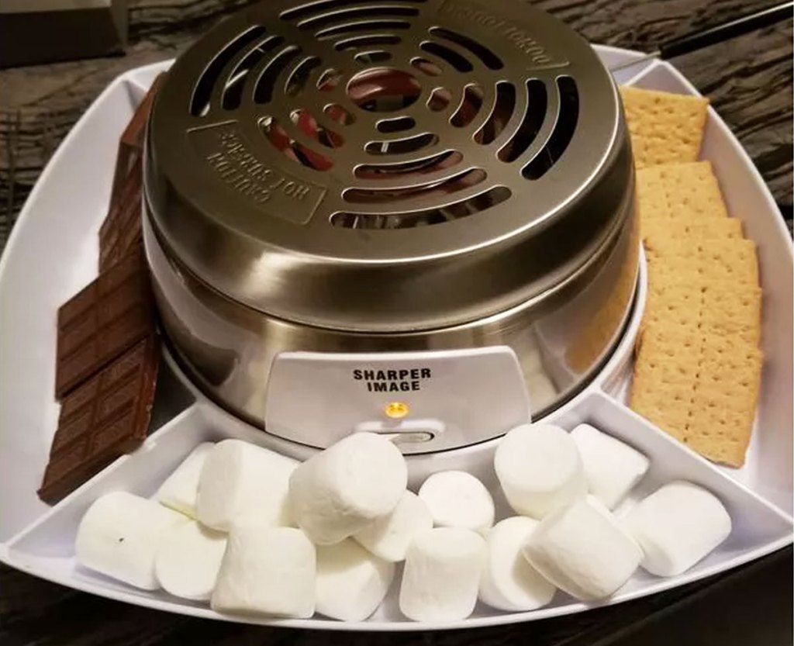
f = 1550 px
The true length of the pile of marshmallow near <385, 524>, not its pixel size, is 0.209 m.
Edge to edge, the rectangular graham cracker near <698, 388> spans 0.055 m.
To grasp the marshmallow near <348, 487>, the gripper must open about 0.026 m.
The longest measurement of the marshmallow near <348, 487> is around 0.039 m.
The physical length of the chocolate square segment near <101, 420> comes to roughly 0.068 m.
